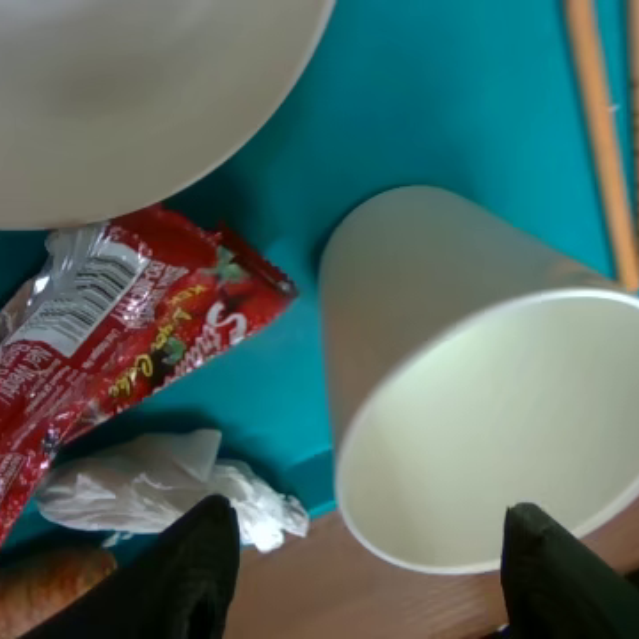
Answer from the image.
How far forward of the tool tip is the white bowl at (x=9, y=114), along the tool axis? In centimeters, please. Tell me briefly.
Approx. 6.3 cm.

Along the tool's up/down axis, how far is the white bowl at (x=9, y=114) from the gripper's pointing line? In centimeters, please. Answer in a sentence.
Go 5.8 cm up.

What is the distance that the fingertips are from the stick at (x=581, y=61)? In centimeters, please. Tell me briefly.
Roughly 14.0 cm.

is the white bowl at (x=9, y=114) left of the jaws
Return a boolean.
true

